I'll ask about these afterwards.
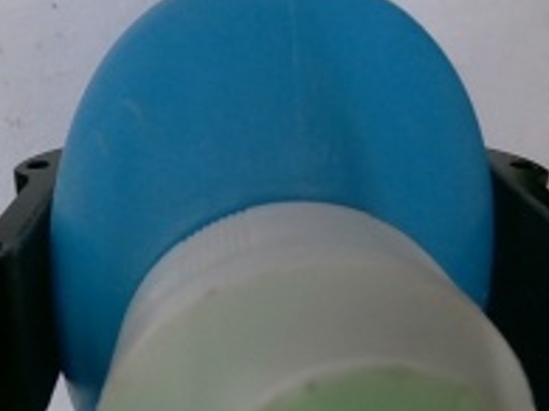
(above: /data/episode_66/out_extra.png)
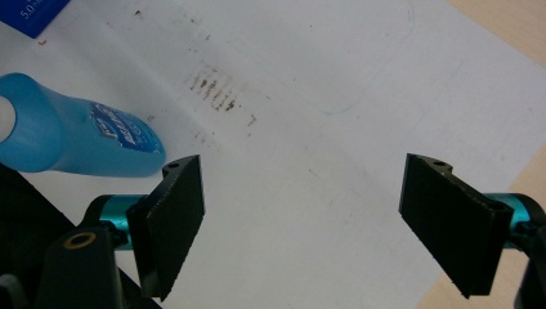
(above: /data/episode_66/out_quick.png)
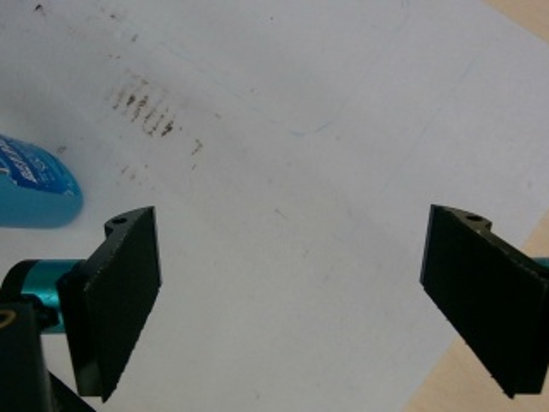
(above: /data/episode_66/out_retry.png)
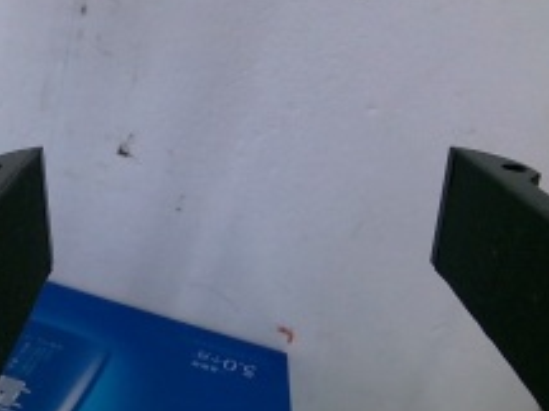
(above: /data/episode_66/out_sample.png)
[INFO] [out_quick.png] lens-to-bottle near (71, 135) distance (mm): 202
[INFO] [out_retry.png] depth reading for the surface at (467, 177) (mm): 340
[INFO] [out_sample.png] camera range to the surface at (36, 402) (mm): 225
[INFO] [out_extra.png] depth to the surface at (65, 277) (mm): 83
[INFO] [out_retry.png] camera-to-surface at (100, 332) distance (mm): 69
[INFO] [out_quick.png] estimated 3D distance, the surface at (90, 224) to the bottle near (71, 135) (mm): 166
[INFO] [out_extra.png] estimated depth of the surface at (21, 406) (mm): 80
